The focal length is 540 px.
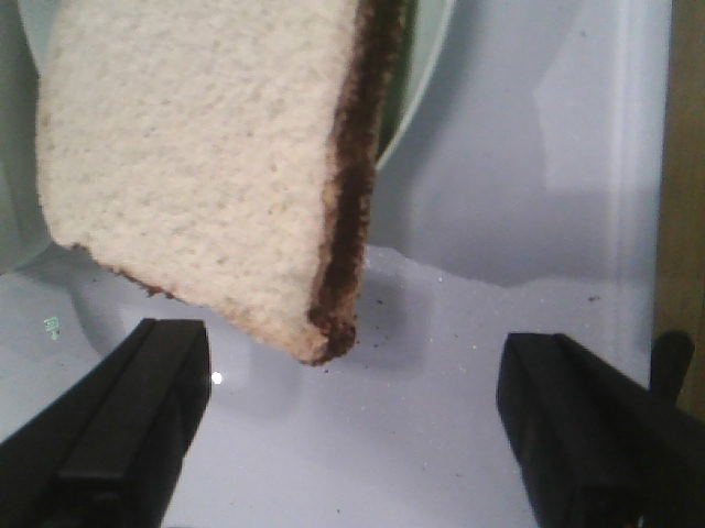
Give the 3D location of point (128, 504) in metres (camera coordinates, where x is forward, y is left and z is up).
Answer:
(0.069, 0.028, -0.033)

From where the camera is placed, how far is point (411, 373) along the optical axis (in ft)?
0.569

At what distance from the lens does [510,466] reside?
0.161 meters

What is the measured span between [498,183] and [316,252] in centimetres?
5.0

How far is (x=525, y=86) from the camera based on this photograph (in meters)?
0.130

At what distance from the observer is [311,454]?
215mm

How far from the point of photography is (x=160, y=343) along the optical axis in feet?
0.320

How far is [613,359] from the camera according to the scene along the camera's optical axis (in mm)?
134

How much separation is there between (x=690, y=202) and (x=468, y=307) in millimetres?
61

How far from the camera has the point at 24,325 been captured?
35.0cm

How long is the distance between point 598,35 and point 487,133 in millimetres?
32

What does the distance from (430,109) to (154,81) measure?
0.084 m

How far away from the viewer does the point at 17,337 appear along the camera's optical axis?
1.197ft

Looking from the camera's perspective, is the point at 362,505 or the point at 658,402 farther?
the point at 362,505

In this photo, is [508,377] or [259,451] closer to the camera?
[508,377]

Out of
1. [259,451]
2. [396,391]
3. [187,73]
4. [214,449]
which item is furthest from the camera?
[214,449]

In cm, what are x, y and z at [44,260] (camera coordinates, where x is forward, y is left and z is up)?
(30.6, 17.3, -1.1)

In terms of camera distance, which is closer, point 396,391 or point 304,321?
point 304,321

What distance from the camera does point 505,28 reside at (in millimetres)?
129

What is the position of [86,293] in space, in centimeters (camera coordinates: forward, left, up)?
(28.7, 14.1, -2.8)

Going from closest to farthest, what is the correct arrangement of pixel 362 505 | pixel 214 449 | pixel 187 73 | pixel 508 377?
pixel 508 377
pixel 187 73
pixel 362 505
pixel 214 449

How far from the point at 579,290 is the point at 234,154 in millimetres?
96

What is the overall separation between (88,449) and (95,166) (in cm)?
13.3
